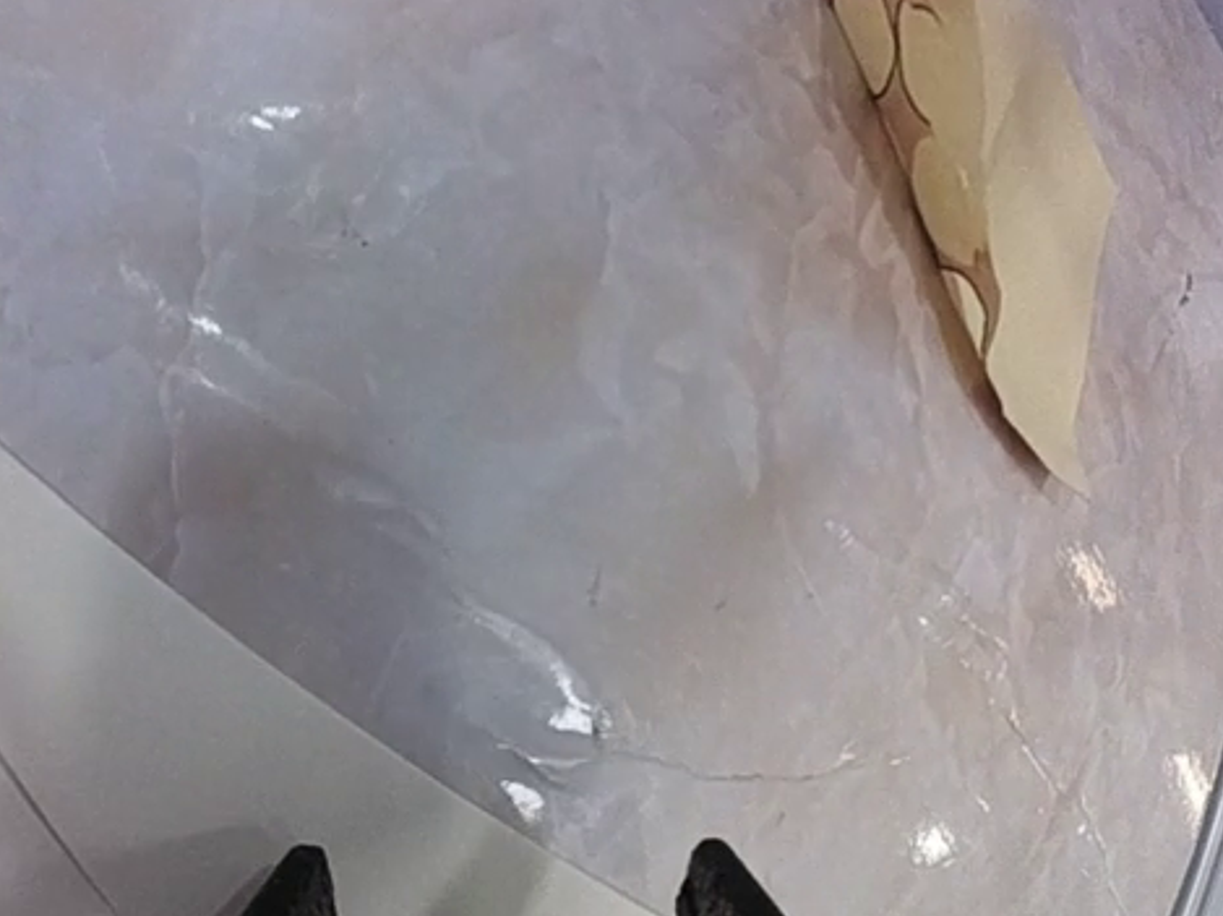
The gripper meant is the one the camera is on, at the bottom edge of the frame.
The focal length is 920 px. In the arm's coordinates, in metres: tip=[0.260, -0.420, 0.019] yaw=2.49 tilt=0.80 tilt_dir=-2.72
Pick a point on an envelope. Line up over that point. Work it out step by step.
Envelope: pixel (958, 61)
Where the gripper would land: (459, 859)
Gap right in the image ≈ 0.078 m
Gap up in the image ≈ 0.117 m
Image right, in the arm's axes = (cos(yaw), sin(yaw)) = (cos(2.49), sin(2.49)) = (-0.795, 0.606)
Image up, in the arm's axes = (-sin(yaw), cos(yaw)) = (-0.606, -0.795)
Move = gap right × image right + gap up × image up = 0.078 × (-0.795, 0.606) + 0.117 × (-0.606, -0.795) = (-0.133, -0.046) m
New position = tip + move = (0.260, -0.420) + (-0.133, -0.046) = (0.127, -0.466) m
Distance to move = √((-0.133)² + (-0.046)²) = 0.141 m
Already lined up (within 0.02 m)? 0.141 ≥ 0.02, so no
